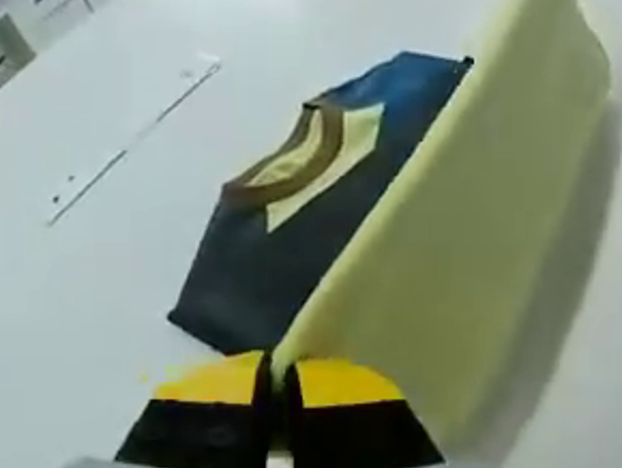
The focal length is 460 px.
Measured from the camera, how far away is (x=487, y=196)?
0.169 m

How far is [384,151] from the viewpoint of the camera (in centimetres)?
35.9

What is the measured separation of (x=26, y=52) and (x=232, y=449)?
2535 mm

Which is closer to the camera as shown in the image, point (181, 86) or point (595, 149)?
point (595, 149)

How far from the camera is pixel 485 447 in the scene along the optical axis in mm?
216

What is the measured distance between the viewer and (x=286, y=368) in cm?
11.6

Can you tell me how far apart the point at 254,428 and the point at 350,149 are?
1.016ft

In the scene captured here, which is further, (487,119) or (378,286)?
(487,119)

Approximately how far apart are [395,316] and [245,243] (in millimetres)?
215

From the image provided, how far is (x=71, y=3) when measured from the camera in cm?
187.2

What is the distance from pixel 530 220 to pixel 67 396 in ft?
1.111

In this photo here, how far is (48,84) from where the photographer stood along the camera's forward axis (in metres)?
0.699

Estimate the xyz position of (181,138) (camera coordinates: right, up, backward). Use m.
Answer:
(-0.138, 0.100, -0.462)

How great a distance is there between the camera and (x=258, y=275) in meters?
0.320

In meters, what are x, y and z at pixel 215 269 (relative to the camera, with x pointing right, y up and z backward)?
(-0.071, -0.027, -0.334)

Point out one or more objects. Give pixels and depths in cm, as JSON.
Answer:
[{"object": "lifted garment", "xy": [477, 209], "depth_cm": 16.5}]

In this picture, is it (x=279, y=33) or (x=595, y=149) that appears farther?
(x=279, y=33)

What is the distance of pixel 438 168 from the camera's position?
0.479 feet
